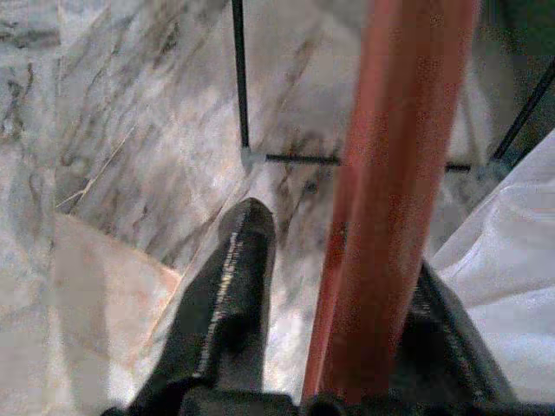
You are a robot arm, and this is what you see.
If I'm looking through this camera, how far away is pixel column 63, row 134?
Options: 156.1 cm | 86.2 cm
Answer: 86.2 cm
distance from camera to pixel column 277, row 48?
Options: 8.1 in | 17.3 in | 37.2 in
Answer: 37.2 in
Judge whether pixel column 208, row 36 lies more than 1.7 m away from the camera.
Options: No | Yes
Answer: No
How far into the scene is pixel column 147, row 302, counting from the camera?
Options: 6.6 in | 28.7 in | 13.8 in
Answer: 28.7 in
